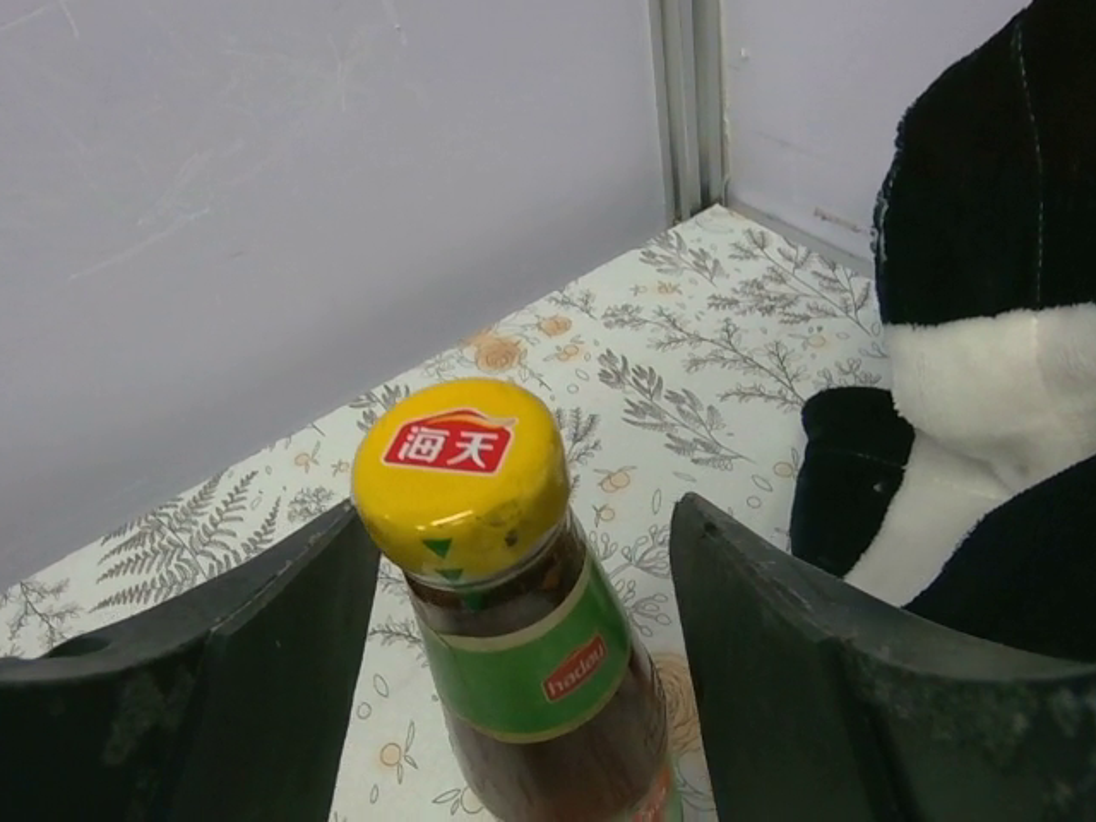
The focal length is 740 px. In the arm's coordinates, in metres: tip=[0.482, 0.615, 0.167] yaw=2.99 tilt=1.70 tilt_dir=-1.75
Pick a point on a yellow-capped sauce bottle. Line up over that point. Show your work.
Yellow-capped sauce bottle: pixel (547, 684)
Going straight down, the gripper lands at: (609, 794)
Error right in the picture ~ 0.004 m
Error up in the picture ~ -0.035 m, ignoring height (the point only appears above the landing spot because of the viewpoint)
Picture right, in the arm's axes = (cos(yaw), sin(yaw)) = (cos(2.99), sin(2.99)) = (-0.989, 0.151)
Picture up, in the arm's axes = (-sin(yaw), cos(yaw)) = (-0.151, -0.989)
Move = error right * picture right + error up * picture up = 0.004 * (-0.989, 0.151) + (-0.035) * (-0.151, -0.989) = (0.001, 0.035) m
Target = tip + move = (0.482, 0.615) + (0.001, 0.035) = (0.483, 0.650) m
Distance to move = sqrt(0.001**2 + 0.035**2) = 0.035 m
Lined up before the move (within 0.02 m)? 0.035 >= 0.02, so no
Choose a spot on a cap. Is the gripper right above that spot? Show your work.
Cap: pixel (461, 475)
Going straight down, the gripper lands at: (609, 794)
Error right in the picture ~ 0.000 m
Error up in the picture ~ -0.025 m, ignoring height (the point only appears above the landing spot because of the viewpoint)
Picture right, in the arm's axes = (cos(yaw), sin(yaw)) = (cos(2.99), sin(2.99)) = (-0.989, 0.151)
Picture up, in the arm's axes = (-sin(yaw), cos(yaw)) = (-0.151, -0.989)
Move = error right * picture right + error up * picture up = 0.000 * (-0.989, 0.151) + (-0.025) * (-0.151, -0.989) = (0.004, 0.025) m
Target = tip + move = (0.482, 0.615) + (0.004, 0.025) = (0.486, 0.640) m
Distance to move = sqrt(0.004**2 + 0.025**2) = 0.025 m
Lined up (within 0.02 m)? 0.025 >= 0.02, so no
